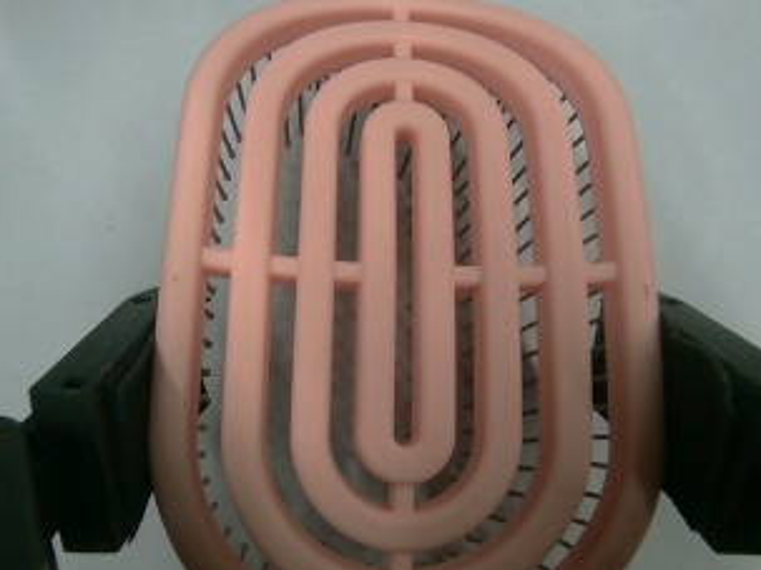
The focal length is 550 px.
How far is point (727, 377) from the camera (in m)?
0.06
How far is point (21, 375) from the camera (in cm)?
11.1
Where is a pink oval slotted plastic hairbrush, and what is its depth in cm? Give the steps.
Pixel: (468, 508)
Edge pixels: (161, 300), (656, 300)
Size in pixels = 656 - 161 = 495 px
Actual size ≈ 6.8 cm
Distance from the camera = focal length * actual size / size in pixels = 550 * 6.8 / 495 = 7.6 cm
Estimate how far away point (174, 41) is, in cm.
12.9
